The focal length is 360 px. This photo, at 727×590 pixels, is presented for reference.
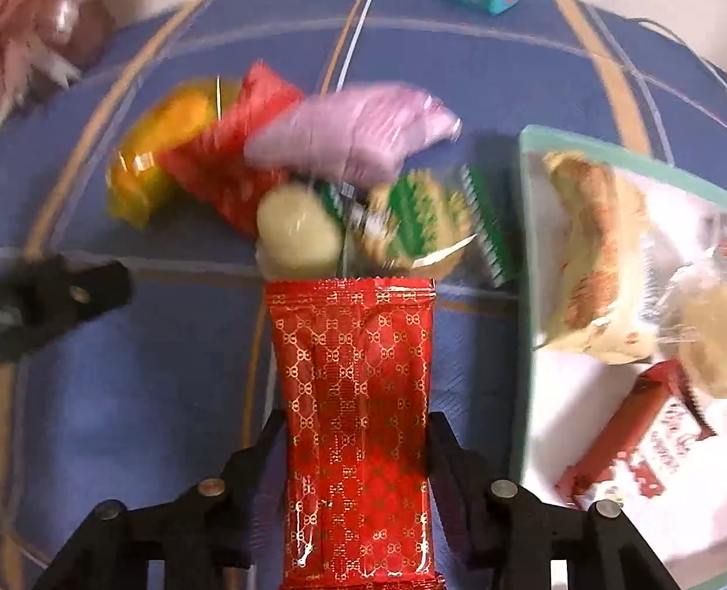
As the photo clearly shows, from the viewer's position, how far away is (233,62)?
232 millimetres

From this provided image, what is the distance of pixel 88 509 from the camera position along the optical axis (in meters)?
0.137

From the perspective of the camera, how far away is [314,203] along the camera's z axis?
143 millimetres

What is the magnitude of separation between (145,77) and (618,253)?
0.381 metres

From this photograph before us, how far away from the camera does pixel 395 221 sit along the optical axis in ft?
0.499

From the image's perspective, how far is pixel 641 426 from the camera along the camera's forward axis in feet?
0.353

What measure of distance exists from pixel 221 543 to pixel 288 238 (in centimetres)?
11.3

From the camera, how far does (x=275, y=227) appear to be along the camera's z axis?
0.466ft

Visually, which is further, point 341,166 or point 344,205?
point 344,205

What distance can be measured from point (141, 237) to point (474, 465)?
0.687 feet

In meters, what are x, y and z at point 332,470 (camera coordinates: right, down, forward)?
(-0.009, 0.055, 0.103)

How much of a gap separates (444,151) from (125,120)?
0.258 meters

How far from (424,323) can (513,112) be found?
162 mm

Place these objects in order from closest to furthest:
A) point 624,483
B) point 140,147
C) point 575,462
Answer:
point 624,483 < point 575,462 < point 140,147

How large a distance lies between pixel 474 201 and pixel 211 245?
135 millimetres

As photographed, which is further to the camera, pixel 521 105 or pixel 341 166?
pixel 521 105

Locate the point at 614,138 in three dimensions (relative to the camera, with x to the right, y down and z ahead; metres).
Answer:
(0.165, -0.107, 0.180)

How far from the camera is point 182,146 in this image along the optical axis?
0.156 m

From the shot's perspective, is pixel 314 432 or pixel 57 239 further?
pixel 57 239

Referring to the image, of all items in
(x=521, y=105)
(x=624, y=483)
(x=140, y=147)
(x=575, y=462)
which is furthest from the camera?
(x=521, y=105)

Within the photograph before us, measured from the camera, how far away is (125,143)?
0.158 meters

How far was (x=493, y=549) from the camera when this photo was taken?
0.192 feet

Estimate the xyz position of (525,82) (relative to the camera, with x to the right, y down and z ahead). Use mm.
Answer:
(111, -147, 198)
